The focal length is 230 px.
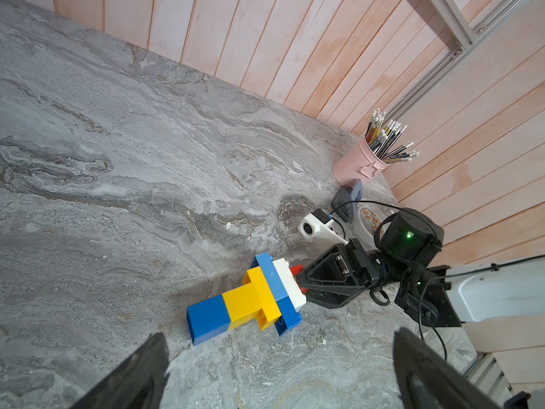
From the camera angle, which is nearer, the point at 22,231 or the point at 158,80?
the point at 22,231

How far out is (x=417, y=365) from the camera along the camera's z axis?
0.075m

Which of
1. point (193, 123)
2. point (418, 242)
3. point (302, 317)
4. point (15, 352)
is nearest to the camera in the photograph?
point (15, 352)

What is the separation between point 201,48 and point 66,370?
0.532m

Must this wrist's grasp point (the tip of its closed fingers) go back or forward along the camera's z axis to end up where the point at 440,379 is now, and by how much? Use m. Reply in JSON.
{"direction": "back", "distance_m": 0.029}

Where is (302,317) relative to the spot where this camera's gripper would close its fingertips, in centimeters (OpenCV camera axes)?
(4.3, 10.9, 25.1)

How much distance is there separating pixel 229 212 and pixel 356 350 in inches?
11.64

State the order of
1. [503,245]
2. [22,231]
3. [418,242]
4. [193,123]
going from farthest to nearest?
[503,245]
[193,123]
[418,242]
[22,231]

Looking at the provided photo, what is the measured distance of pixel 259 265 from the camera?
0.967 ft

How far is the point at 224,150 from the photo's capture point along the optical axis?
440mm

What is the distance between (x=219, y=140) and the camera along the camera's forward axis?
1.465ft

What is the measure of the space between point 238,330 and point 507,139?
768 mm

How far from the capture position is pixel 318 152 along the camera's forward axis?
2.018 feet

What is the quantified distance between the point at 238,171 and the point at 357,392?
1.255 ft

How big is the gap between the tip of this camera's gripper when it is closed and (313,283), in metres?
0.218

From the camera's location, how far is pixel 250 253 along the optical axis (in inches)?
14.03

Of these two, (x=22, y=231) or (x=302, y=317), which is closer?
(x=22, y=231)

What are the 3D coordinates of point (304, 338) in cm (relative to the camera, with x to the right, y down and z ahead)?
(4.8, 18.3, 33.0)

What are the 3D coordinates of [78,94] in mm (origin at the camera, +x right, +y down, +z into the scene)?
(-281, -150, 347)

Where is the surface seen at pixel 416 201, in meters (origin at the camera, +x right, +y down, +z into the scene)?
(0.473, -0.007, 0.733)

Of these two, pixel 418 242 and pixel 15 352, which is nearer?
pixel 15 352

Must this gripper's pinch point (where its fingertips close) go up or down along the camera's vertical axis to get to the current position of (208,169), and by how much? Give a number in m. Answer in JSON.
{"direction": "up", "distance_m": 0.107}

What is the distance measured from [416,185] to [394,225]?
0.513 m

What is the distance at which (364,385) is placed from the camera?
1.111 feet

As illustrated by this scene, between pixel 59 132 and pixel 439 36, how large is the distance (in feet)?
2.869

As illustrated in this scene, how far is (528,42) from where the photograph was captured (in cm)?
54.3

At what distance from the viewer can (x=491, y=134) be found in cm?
59.4
